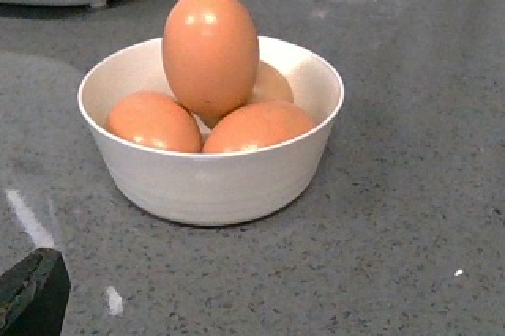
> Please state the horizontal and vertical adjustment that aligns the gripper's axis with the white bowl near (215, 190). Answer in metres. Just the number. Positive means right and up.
[-0.027, -0.079]
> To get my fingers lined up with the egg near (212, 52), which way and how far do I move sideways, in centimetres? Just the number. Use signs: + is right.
-2.9
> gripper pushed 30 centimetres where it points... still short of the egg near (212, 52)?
Nope
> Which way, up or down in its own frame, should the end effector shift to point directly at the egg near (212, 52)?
down
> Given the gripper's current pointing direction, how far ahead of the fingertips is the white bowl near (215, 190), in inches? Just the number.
5.1
